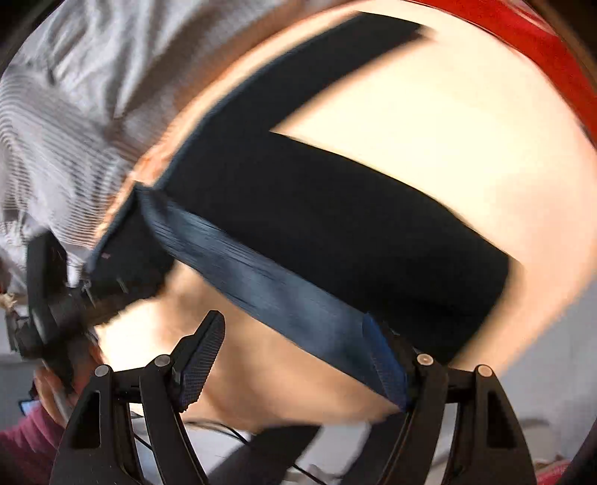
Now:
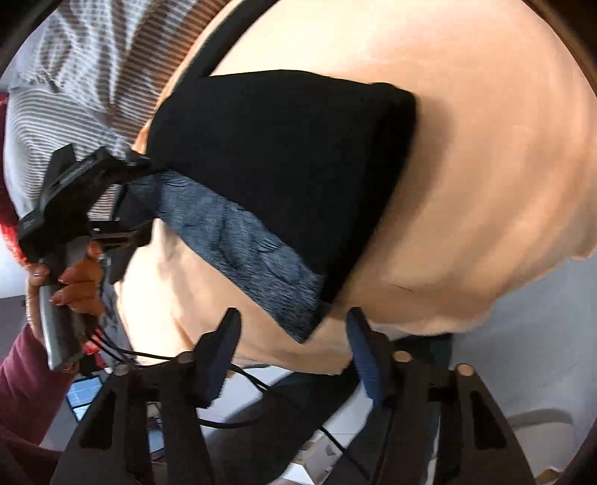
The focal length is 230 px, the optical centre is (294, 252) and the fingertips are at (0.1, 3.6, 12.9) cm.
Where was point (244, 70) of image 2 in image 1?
[324, 145]
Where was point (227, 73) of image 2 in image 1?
[299, 139]
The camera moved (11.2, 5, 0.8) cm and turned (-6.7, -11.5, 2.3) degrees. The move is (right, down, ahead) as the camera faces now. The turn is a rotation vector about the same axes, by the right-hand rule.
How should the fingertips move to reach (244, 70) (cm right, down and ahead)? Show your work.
In image 1: (324, 145)
Lens distortion: too large to triangulate
Estimated depth ≈ 15.8 cm
Right of the camera ≈ -4.6 cm
Down from the camera ≈ -16.8 cm
Offset = (right, down, depth) - fingertips = (-4.6, -16.8, 15.8) - (0.1, 3.6, 12.9) = (-4.7, -20.4, 2.9) cm
Would the fingertips close on that exact spot? no
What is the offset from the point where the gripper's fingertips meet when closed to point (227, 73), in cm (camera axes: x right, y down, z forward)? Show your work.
In image 1: (299, 139)
Lens distortion: too large to triangulate
Estimated depth ≈ 17.5 cm
Right of the camera ≈ -6.9 cm
Down from the camera ≈ -18.5 cm
Offset = (right, down, depth) - fingertips = (-6.9, -18.5, 17.5) - (0.1, 3.6, 12.9) = (-7.0, -22.1, 4.6) cm
Would the fingertips close on that exact spot? no
